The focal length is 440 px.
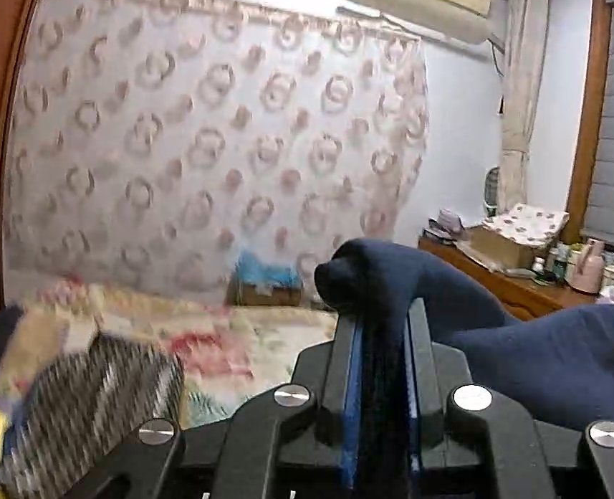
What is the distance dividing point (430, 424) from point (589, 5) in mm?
2696

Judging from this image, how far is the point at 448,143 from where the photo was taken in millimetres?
2494

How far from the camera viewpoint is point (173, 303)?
1.589m

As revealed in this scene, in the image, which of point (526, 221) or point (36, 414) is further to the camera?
point (526, 221)

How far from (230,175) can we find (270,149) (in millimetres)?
245

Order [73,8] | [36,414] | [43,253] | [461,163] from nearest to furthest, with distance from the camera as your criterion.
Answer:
[36,414]
[73,8]
[43,253]
[461,163]

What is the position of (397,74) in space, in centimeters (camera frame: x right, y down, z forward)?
(48.5, -96.8, 229.8)

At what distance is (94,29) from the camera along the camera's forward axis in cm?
182.2

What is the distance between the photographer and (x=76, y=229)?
6.729ft

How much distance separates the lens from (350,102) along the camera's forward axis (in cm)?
227.9

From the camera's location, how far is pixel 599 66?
5.937 ft

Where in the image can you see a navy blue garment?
(610, 366)

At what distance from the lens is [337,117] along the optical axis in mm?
2284

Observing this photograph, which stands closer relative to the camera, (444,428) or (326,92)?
(444,428)

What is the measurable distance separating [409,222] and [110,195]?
1.665 m

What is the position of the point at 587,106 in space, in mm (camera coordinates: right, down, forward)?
(1441, -731, 1887)

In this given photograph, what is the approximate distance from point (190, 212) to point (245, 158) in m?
0.391

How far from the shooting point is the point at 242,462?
0.220 ft
